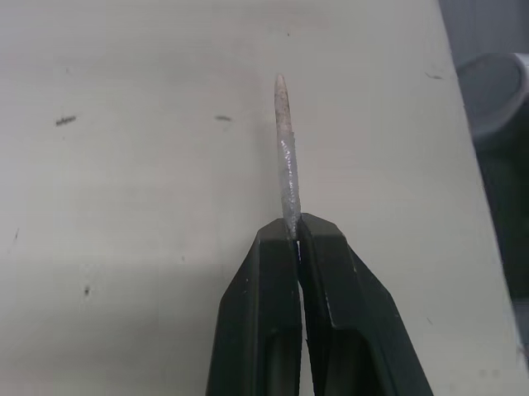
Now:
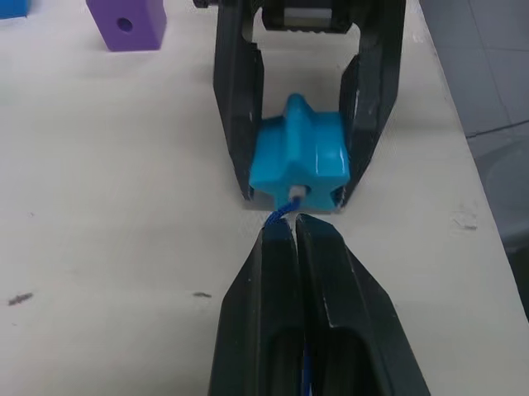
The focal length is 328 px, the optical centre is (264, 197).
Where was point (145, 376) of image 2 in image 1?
[181, 175]
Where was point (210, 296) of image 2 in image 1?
[228, 121]
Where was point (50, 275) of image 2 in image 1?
[86, 107]
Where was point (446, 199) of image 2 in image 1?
[421, 57]
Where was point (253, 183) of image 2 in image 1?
moved
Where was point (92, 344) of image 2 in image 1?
[133, 155]
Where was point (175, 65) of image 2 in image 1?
out of view
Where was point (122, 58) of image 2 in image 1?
out of view
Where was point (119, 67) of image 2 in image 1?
out of view
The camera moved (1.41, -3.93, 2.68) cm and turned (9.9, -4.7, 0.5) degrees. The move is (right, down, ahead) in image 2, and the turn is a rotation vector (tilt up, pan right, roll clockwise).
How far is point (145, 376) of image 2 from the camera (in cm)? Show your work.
In image 1: (181, 175)
Lens distortion: small
Without the rotation = (181, 175) rotated by (-9.9, 4.7, -0.5) degrees = (209, 232)
Parallax in y = 232 - 376 = -144 px
Pixels from centre = 232 - 197 = 35 px
Depth = (focal length × move down - pixels from centre × move ahead) / parallax = (328 × (-3.93) - 35 × 2.68) / (-144) = (-1289.04 - 93.8) / (-144) = -1382.84 / (-144) = 9.6 cm
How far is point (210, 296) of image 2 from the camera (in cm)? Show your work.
In image 1: (228, 121)
Lens distortion: small
Without the rotation = (228, 121) rotated by (-9.9, 4.7, -0.5) degrees = (255, 179)
Parallax in y = 179 - 296 = -117 px
Pixels from centre = 179 - 197 = -18 px
Depth = (focal length × move down - pixels from centre × move ahead) / parallax = (328 × (-3.93) - (-18) × 2.68) / (-117) = (-1289.04 - (-48.24)) / (-117) = -1240.8 / (-117) = 10.6 cm
